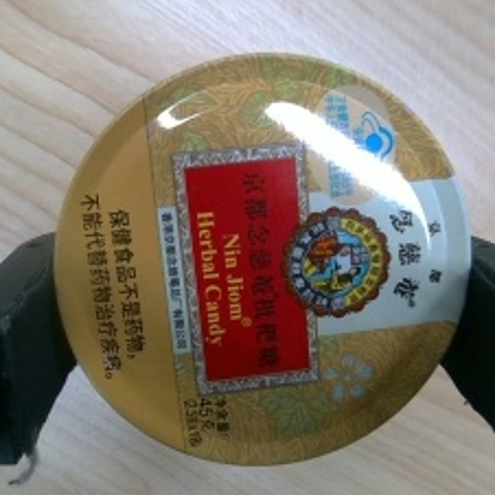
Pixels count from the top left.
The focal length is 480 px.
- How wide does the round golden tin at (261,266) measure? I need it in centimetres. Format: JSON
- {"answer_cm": 5.9}
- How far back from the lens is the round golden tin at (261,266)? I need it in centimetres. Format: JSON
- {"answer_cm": 6.7}
